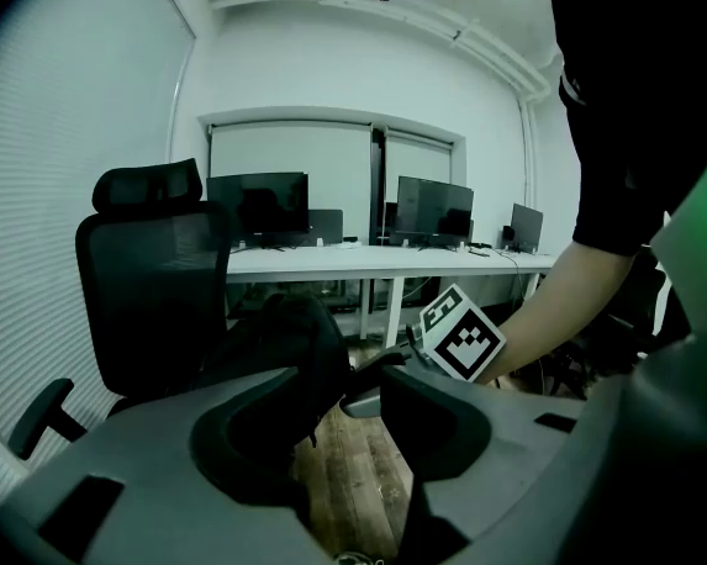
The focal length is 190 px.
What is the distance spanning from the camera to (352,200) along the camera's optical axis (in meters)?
1.479

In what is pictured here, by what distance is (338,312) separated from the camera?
1856mm

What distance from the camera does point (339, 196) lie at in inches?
56.89

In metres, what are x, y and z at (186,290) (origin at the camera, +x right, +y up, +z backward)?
(-0.474, -0.026, -0.422)

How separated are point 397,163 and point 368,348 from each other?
1.650 metres

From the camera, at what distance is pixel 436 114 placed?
1260 mm

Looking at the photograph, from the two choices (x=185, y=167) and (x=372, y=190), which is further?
(x=372, y=190)

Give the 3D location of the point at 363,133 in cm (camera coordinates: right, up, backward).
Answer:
(9.8, 125.5, -132.9)

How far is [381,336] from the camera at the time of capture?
5.377 ft

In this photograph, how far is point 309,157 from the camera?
1288 millimetres

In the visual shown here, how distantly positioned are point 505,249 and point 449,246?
0.859 meters

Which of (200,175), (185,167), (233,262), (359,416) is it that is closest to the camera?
(359,416)

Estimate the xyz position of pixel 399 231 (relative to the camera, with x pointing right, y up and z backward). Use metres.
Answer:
(0.314, 0.349, -1.240)

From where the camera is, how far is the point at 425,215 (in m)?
1.229

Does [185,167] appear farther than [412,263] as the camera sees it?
No

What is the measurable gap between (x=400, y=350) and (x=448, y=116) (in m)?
2.101

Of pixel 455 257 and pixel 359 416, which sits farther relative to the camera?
pixel 455 257

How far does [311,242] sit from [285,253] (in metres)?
0.306

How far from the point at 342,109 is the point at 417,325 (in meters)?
1.635

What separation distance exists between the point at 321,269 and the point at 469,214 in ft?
4.132

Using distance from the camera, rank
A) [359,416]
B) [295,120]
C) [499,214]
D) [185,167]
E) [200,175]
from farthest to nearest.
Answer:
[499,214]
[295,120]
[200,175]
[185,167]
[359,416]

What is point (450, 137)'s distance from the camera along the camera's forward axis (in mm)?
1443

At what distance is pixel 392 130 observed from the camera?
4.545 ft
